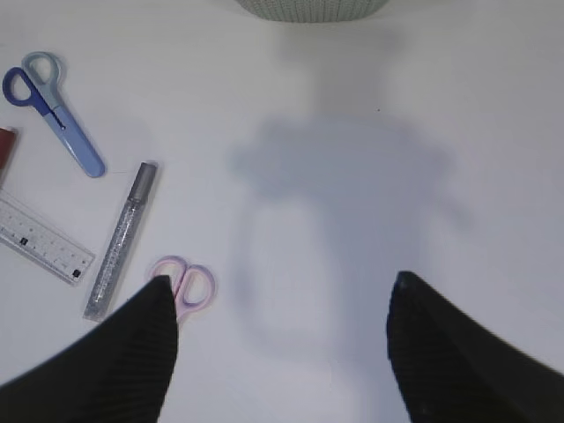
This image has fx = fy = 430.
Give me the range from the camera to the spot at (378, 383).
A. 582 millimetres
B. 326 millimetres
B.
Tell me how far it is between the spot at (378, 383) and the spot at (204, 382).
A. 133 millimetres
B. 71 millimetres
A.
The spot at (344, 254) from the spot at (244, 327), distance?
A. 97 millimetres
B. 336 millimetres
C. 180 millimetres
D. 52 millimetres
A.
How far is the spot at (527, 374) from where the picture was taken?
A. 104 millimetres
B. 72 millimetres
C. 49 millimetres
B.
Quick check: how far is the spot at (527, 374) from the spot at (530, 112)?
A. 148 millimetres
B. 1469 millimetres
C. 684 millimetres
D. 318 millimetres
D.
